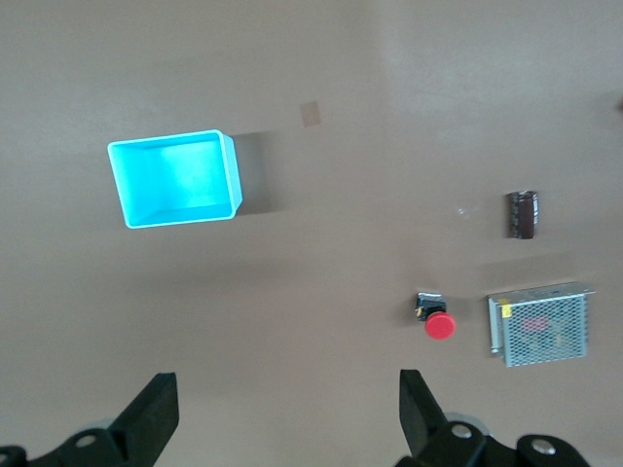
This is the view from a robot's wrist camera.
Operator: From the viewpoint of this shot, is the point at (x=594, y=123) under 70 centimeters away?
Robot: yes
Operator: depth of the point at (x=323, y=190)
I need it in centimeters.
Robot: 52.9 centimeters
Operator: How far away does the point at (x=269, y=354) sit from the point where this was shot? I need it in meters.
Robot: 0.600 meters
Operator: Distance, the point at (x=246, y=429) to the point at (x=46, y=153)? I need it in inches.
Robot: 21.0 inches
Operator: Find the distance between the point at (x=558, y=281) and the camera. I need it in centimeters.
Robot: 54.3 centimeters
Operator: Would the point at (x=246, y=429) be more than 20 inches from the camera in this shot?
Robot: yes
